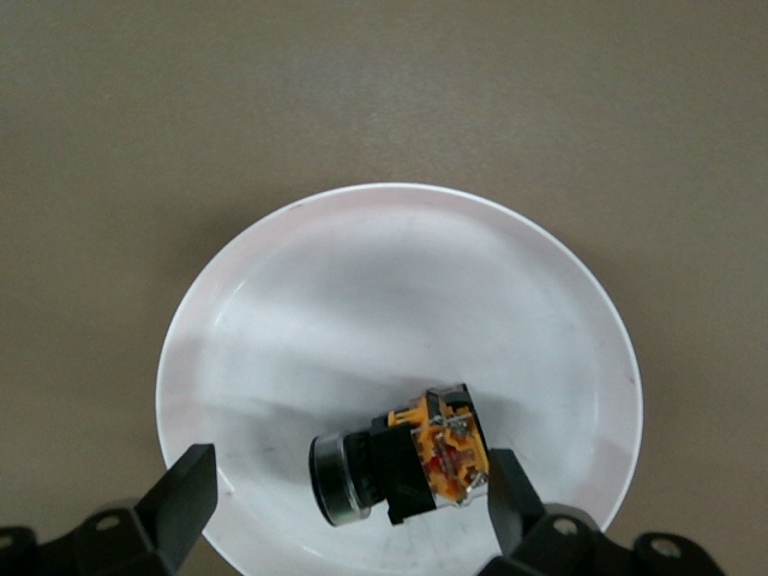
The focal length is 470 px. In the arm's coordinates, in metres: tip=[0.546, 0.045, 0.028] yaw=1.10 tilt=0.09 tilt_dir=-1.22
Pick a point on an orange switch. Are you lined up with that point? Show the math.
Orange switch: pixel (402, 471)
Where the gripper would land: (356, 458)
Error right in the picture ~ 0.016 m
Error up in the picture ~ -0.003 m
Picture right, in the arm's axes = (cos(yaw), sin(yaw)) = (cos(1.10), sin(1.10)) = (0.454, 0.891)
Picture up, in the arm's axes = (-sin(yaw), cos(yaw)) = (-0.891, 0.454)
Move = error right * picture right + error up * picture up = 0.016 * (0.454, 0.891) + (-0.003) * (-0.891, 0.454) = (0.010, 0.013) m
Target = tip + move = (0.546, 0.045) + (0.010, 0.013) = (0.556, 0.058) m
Distance to move = sqrt(0.010**2 + 0.013**2) = 0.016 m
Lined up (within 0.02 m)? 0.016 < 0.02, so yes
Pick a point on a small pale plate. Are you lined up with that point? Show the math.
Small pale plate: pixel (396, 276)
Where the gripper would land: (356, 458)
Error right in the picture ~ 0.013 m
Error up in the picture ~ 0.060 m
Picture right, in the arm's axes = (cos(yaw), sin(yaw)) = (cos(1.10), sin(1.10)) = (0.454, 0.891)
Picture up, in the arm's axes = (-sin(yaw), cos(yaw)) = (-0.891, 0.454)
Move = error right * picture right + error up * picture up = 0.013 * (0.454, 0.891) + 0.060 * (-0.891, 0.454) = (-0.048, 0.039) m
Target = tip + move = (0.546, 0.045) + (-0.048, 0.039) = (0.498, 0.084) m
Distance to move = sqrt((-0.048)**2 + 0.039**2) = 0.062 m
Lined up (within 0.02 m)? 0.062 >= 0.02, so no
